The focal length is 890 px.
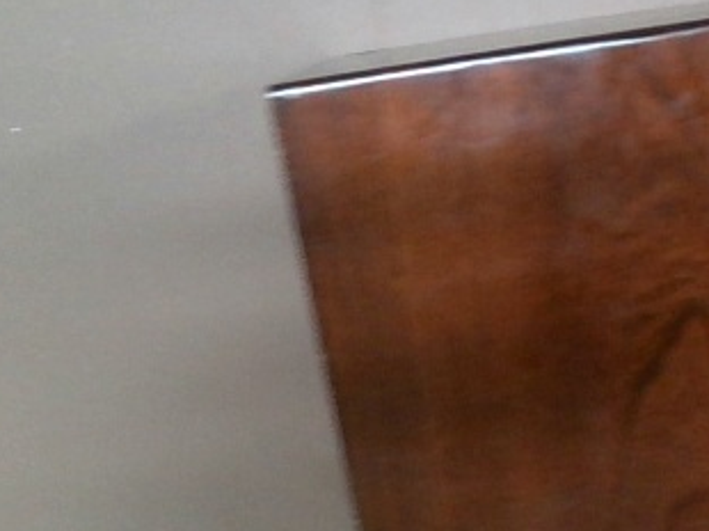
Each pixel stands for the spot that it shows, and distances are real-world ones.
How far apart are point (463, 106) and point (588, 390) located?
0.131 m

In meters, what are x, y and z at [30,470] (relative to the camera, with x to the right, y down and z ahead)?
(-0.221, 0.141, 0.643)

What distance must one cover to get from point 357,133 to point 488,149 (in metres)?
0.051

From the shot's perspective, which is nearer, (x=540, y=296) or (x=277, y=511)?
(x=540, y=296)

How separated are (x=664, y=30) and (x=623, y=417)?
162 millimetres

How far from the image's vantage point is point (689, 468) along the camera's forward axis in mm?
375

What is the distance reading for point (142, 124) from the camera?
56.8 cm

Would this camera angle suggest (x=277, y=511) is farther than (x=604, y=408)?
Yes

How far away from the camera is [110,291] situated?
601mm

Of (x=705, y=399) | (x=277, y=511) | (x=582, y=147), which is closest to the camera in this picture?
(x=582, y=147)

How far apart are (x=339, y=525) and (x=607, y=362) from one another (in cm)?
32.7

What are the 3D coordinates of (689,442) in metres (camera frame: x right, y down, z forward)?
(0.146, 0.077, 0.372)

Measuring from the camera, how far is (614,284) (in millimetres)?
355

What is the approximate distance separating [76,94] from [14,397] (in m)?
0.211

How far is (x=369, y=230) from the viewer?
1.177ft

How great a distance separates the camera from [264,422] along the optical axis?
0.618 metres

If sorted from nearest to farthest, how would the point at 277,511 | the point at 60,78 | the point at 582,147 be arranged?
the point at 582,147 → the point at 60,78 → the point at 277,511

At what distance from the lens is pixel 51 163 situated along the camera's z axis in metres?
0.580

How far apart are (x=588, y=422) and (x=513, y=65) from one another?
154 mm

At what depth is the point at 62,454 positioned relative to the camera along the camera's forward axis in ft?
2.090

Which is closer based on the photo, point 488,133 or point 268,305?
point 488,133

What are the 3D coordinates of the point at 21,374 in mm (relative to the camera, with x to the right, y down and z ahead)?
(-220, 73, 623)

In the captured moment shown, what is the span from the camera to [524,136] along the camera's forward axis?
34.2 centimetres
